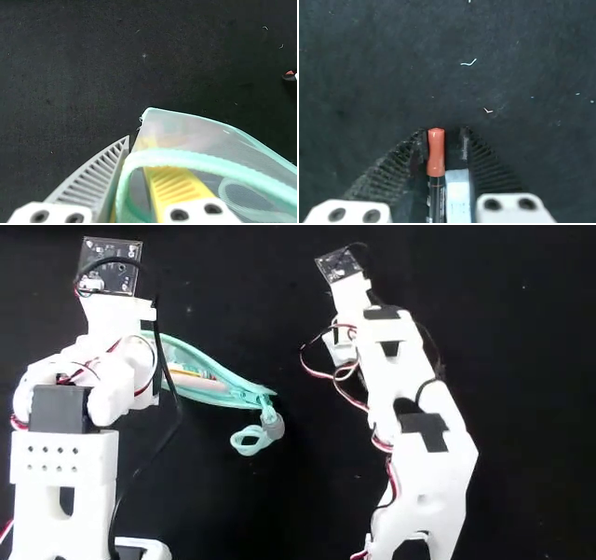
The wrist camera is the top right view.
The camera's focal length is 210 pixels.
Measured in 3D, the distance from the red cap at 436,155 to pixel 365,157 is four centimetres.
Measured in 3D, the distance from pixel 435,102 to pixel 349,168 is six centimetres.
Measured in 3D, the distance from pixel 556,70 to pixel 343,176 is fourteen centimetres.
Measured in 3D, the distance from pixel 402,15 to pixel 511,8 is six centimetres.
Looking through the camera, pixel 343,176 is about twelve centimetres away.
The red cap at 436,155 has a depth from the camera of twelve centimetres.
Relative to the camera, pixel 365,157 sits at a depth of twelve centimetres.
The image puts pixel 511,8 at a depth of twelve centimetres.
